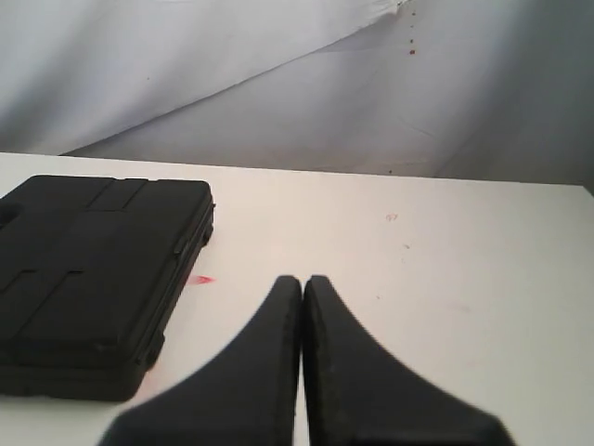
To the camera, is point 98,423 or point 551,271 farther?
point 551,271

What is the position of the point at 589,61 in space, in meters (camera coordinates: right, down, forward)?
(0.556, -0.271, 0.873)

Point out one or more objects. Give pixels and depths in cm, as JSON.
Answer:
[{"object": "case", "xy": [93, 269], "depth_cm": 36.9}]

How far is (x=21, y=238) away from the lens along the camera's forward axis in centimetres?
41.2

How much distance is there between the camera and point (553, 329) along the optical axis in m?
0.397

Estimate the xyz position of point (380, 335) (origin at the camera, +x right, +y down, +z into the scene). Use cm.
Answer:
(7.2, 11.0, 38.8)

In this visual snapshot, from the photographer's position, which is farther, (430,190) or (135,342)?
(430,190)

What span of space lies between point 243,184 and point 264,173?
0.050 metres

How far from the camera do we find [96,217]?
44.6 cm

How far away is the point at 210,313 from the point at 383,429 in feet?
1.238

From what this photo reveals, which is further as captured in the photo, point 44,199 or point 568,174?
point 568,174

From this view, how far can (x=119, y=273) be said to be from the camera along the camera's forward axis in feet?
1.203

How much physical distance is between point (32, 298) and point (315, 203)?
13.75 inches

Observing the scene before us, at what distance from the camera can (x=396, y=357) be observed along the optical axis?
0.367m

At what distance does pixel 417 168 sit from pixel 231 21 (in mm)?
492

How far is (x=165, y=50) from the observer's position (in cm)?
92.7

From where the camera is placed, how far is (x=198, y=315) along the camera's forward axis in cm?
40.9

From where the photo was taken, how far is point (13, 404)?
0.326 m
